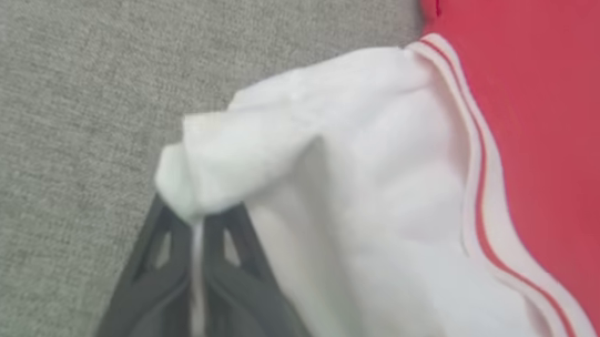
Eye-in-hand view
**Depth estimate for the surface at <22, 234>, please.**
Depth: 118 millimeters.

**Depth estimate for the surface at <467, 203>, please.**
Depth: 156 millimeters.

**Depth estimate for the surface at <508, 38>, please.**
Depth: 213 millimeters.

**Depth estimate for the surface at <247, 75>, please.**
Depth: 162 millimeters.

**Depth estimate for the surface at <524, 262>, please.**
Depth: 156 millimeters.

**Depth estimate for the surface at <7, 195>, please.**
Depth: 120 millimeters.

